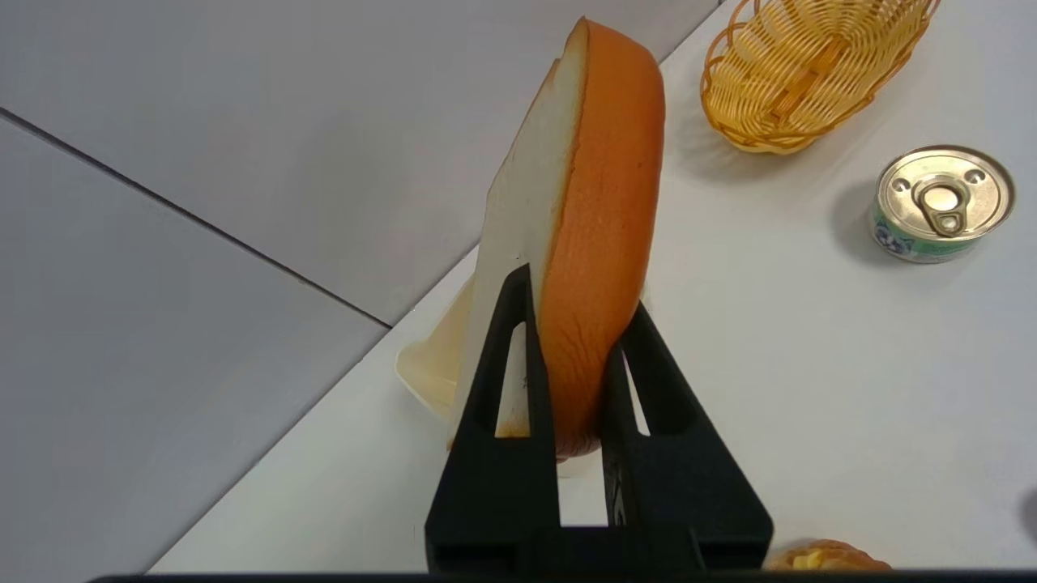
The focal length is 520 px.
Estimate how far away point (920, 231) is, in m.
0.306
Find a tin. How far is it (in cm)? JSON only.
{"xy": [945, 193], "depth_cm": 31.0}
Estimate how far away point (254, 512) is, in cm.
43.0
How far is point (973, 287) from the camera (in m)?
0.316
